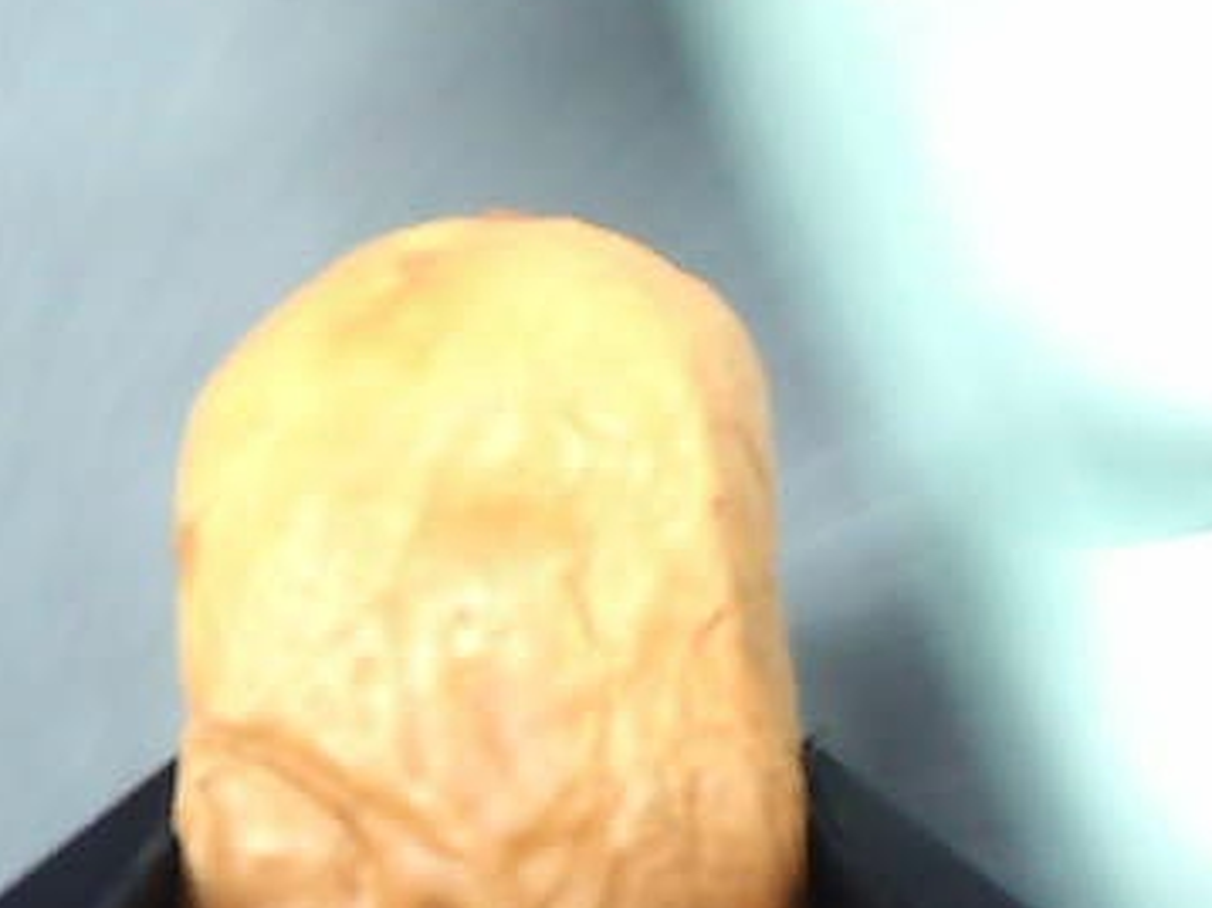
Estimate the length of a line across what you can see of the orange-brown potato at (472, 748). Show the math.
Physical span ≈ 4.2 cm
Edge pixels: (181, 772), (798, 723)
Apparent span = √((798 − 181)² + (772 − 723)²) = 619 px
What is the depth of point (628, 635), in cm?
9.8
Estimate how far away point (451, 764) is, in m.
0.092
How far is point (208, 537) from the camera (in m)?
0.107
